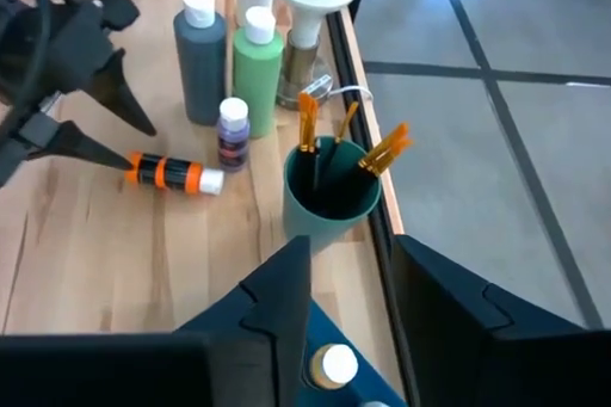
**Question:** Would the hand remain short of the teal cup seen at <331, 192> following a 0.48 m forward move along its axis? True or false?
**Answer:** False

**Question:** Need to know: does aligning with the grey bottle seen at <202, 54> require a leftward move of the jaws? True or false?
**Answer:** True

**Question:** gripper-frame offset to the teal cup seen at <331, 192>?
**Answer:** It's 0.002 m to the left, 0.084 m down and 0.267 m forward.

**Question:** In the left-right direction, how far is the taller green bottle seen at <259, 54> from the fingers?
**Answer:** Roughly 0.071 m to the left.

